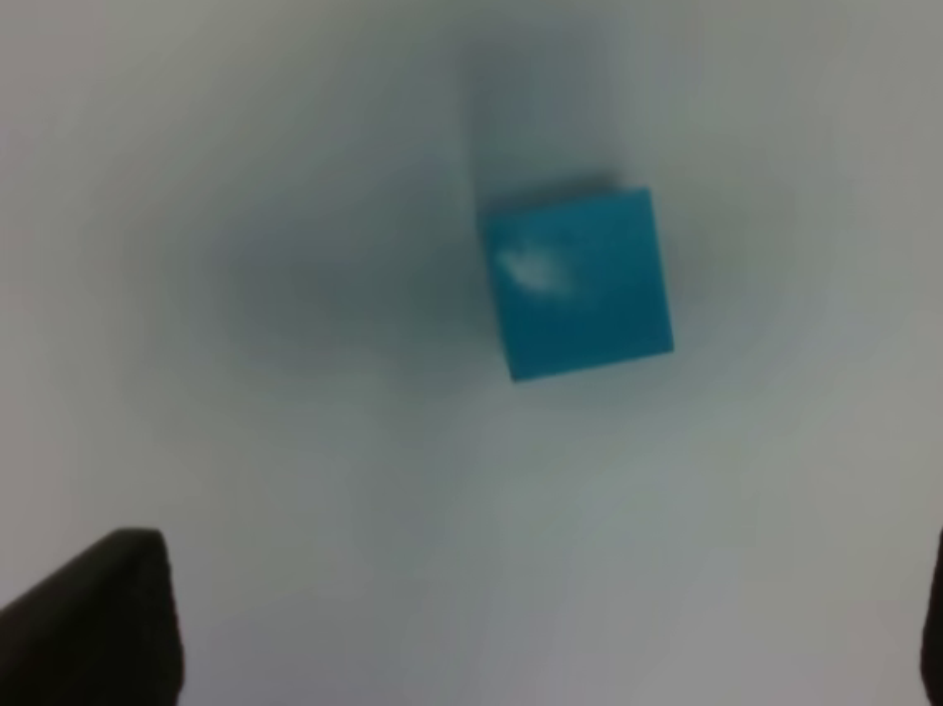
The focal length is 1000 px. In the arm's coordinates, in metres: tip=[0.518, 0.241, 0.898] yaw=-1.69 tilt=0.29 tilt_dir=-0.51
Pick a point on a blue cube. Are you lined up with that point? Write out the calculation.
Blue cube: pixel (579, 285)
Going straight down, the gripper lands at: (489, 356)
Offset right in the image: about 0.021 m
Offset up in the image: about 0.021 m
Image right, in the arm's axes = (cos(yaw), sin(yaw)) = (cos(-1.69), sin(-1.69)) = (-0.119, -0.993)
Image up, in the arm's axes = (-sin(yaw), cos(yaw)) = (0.993, -0.119)
Move = offset right * image right + offset up * image up = 0.021 * (-0.119, -0.993) + 0.021 * (0.993, -0.119) = (0.018, -0.023) m
New position = tip + move = (0.518, 0.241) + (0.018, -0.023) = (0.536, 0.218) m
Length of the move = sqrt(0.018^2 + (-0.023)^2) = 0.029 m
Lined up (within 0.02 m)? 0.029 >= 0.02, so no
